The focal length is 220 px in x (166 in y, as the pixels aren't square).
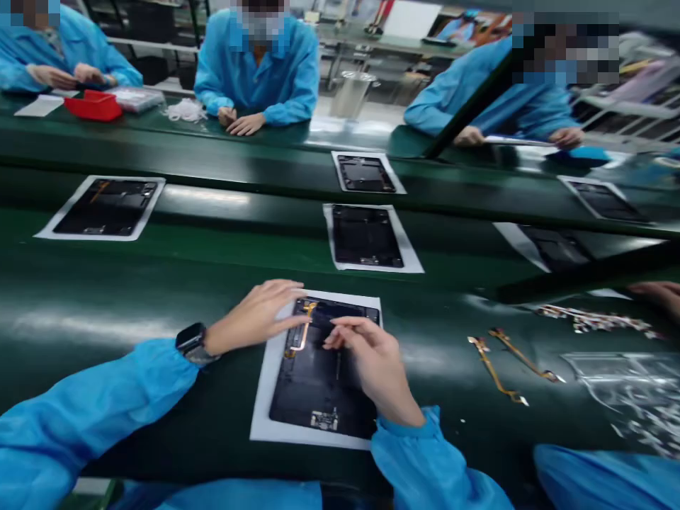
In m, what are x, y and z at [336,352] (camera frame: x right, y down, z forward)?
(-0.008, 0.213, 0.369)

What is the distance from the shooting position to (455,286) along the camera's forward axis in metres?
0.546

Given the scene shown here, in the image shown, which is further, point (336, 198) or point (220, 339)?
point (336, 198)

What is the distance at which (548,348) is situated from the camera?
1.731 ft

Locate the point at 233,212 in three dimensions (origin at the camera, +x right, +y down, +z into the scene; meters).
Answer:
(-0.258, -0.139, 0.494)

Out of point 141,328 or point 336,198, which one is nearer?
point 141,328

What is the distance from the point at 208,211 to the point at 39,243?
342 mm

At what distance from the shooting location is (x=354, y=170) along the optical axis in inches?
29.42

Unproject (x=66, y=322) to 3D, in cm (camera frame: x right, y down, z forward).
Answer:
(-42.3, 14.1, 23.9)

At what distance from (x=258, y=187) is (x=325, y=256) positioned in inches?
13.55

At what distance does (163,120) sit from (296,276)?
876mm

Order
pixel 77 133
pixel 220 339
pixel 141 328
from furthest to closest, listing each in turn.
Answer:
pixel 77 133
pixel 141 328
pixel 220 339

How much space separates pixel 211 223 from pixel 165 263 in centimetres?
16.4

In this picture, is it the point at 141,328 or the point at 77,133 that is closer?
the point at 141,328

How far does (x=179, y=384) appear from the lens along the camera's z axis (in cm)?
20.7

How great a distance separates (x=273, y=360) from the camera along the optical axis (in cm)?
32.3

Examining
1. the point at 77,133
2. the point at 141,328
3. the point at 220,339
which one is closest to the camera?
the point at 220,339

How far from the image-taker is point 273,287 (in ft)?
1.045

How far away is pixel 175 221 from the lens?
42.5cm

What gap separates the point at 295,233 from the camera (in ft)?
1.657

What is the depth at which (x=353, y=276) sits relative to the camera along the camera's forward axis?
474 mm

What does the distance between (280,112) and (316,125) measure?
1.581 meters

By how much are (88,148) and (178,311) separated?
78.6 cm
